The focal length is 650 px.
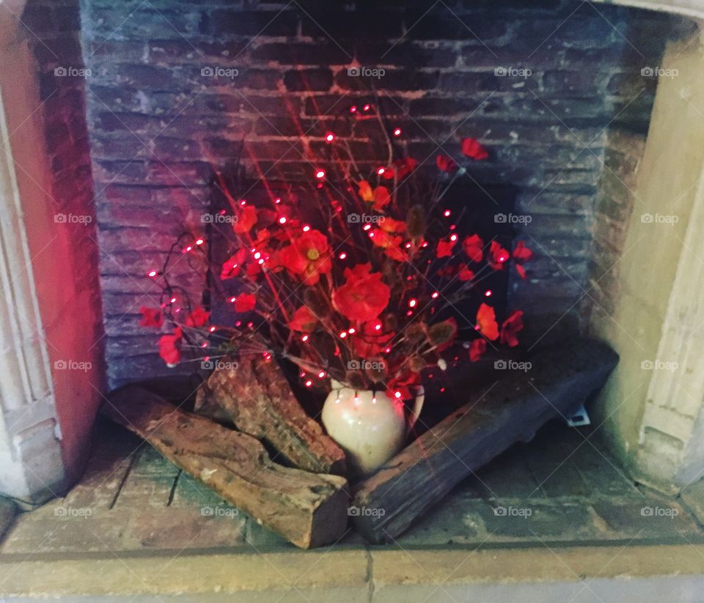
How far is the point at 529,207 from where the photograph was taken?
7.18ft

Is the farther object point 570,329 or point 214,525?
point 570,329

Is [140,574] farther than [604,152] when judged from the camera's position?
No

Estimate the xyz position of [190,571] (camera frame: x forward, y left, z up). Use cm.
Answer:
(157, 39, -65)

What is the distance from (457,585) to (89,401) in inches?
48.5

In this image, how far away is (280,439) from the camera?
1.80 metres

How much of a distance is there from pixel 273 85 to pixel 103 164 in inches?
23.1

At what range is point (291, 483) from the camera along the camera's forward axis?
1.63 meters

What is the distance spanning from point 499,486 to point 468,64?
1.27 m

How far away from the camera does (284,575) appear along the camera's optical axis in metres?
1.56

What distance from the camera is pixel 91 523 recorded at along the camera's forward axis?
172 cm

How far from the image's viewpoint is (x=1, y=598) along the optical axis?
1.51 m

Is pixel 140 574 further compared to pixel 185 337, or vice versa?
pixel 185 337

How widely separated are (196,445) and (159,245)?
69 centimetres

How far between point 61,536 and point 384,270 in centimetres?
109

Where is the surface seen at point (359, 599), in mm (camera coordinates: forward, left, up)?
(1564, -18, -716)

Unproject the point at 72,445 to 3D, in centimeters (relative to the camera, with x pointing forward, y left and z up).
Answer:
(188, 80, -41)

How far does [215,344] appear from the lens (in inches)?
86.6

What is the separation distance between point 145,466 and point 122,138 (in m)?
1.01

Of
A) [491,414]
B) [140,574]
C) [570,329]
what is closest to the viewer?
[140,574]

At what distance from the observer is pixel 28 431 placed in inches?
67.0

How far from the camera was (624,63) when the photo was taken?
1.98 meters

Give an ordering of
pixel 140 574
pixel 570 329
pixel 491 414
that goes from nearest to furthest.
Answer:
1. pixel 140 574
2. pixel 491 414
3. pixel 570 329
